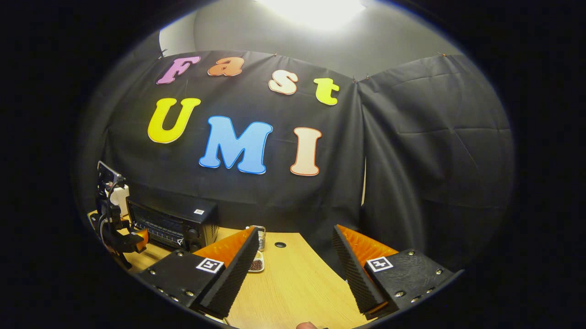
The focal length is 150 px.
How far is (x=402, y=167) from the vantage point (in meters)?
0.692

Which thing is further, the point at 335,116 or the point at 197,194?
the point at 335,116

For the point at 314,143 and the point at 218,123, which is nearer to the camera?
the point at 218,123

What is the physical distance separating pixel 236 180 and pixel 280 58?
1.015m

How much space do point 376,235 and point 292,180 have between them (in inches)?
26.72

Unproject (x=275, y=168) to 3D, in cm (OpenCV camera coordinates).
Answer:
(-9.4, 0.6, 72.4)

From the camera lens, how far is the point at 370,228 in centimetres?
79.6

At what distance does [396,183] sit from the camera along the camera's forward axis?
70.9cm

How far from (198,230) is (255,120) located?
61.6cm

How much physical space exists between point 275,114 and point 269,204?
540 millimetres

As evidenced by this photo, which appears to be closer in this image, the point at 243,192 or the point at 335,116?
the point at 243,192

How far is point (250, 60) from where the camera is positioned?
2.323 ft

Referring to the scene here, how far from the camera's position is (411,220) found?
0.579m

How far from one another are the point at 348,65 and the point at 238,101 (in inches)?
46.11

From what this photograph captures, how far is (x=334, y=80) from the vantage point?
3.056 feet

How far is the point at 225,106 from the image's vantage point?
25.50 inches

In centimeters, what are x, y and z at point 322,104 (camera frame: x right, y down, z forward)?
(17.8, -46.2, 84.9)

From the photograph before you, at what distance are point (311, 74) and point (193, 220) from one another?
3.829 feet

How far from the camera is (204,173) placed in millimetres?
612

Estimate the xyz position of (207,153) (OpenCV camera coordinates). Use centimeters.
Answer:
(-41.7, -7.9, 61.5)

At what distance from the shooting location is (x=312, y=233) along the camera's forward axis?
2.576 feet
